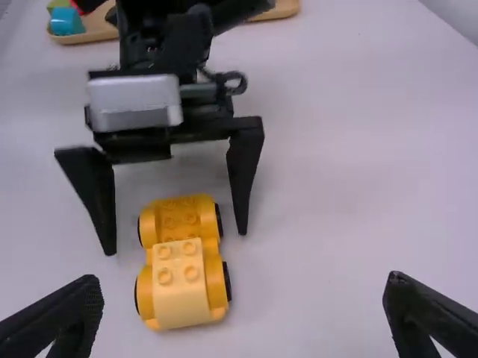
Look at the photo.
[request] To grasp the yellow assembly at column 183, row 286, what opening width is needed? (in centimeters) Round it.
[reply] 5 centimeters
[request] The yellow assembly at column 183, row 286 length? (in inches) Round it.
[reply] 4 inches
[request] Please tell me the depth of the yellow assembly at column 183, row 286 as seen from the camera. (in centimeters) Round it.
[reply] 17 centimeters
